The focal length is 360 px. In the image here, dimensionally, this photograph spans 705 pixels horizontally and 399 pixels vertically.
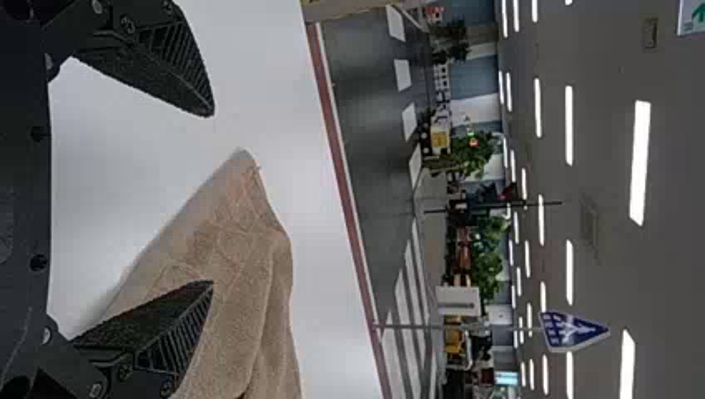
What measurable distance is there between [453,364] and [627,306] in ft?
16.452

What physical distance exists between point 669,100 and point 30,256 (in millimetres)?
4118

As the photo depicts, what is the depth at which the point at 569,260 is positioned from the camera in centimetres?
624.5

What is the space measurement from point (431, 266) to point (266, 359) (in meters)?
7.866

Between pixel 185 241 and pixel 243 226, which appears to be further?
pixel 243 226

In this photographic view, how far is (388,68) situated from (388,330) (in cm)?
385.0

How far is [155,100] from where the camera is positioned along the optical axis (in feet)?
0.907

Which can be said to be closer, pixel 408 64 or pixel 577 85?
pixel 577 85

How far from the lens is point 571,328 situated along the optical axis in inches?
116.99

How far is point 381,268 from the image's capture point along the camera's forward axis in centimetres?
405.0

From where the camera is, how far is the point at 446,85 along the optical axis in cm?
1063.7

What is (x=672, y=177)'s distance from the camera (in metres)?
3.069

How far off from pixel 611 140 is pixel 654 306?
191.5 centimetres

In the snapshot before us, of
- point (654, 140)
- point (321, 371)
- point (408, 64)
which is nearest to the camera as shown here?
point (321, 371)

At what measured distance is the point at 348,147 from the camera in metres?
3.326

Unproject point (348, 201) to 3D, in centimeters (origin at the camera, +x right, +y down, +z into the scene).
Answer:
(-3.8, 3.5, 318.2)

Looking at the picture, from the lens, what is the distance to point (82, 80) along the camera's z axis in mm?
225

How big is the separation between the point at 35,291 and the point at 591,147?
594.8cm

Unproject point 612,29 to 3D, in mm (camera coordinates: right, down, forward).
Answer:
(2884, -1876, 3952)

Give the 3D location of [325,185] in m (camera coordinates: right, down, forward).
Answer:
(-0.044, -0.020, 0.578)

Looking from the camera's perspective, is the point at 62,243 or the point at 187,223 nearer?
the point at 62,243

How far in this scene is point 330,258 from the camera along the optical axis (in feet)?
1.870

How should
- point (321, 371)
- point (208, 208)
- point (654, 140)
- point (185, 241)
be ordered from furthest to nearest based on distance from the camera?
point (654, 140)
point (321, 371)
point (208, 208)
point (185, 241)
